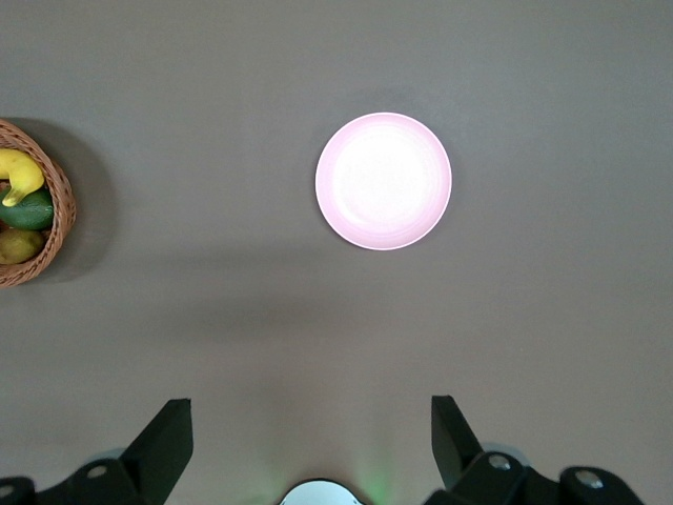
From the image, the width of the pink plate is estimated at 20 centimetres.
In this image, the depth of the basket is roughly 55 centimetres.
Along the camera's viewing axis, the banana is 53 centimetres out.
